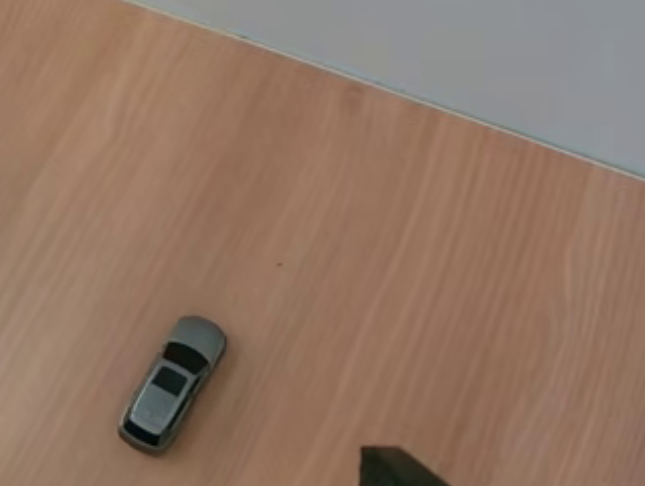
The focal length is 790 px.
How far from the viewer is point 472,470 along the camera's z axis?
36.2cm

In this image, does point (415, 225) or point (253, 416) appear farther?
point (415, 225)

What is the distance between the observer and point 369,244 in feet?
1.332

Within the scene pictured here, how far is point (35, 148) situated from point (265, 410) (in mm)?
191

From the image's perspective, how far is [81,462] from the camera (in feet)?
1.147

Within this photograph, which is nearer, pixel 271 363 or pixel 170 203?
pixel 271 363

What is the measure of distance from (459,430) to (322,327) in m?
0.080

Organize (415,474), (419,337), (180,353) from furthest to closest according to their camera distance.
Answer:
(419,337) → (180,353) → (415,474)

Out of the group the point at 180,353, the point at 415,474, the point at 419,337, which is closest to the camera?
the point at 415,474

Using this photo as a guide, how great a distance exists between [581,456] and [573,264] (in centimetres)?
9.5

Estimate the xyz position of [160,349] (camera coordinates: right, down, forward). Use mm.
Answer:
(-75, 49, 358)

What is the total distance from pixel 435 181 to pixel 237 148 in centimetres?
10.7

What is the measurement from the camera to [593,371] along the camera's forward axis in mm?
386

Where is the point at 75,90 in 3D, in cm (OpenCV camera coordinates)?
(-14.0, -8.7, 43.3)

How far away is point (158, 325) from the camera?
1.246ft

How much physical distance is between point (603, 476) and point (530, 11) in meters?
0.210

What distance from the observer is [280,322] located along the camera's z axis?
38.5cm

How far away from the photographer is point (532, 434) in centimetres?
37.1

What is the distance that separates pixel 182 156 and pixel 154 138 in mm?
20

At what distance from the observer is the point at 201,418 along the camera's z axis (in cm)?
36.3

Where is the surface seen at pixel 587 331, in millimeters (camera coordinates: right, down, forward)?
(127, 43, 394)

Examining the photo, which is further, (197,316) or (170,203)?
(170,203)

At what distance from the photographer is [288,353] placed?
37.9cm
